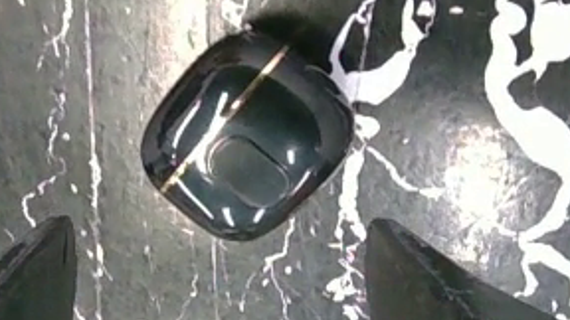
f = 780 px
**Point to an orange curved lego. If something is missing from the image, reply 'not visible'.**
not visible

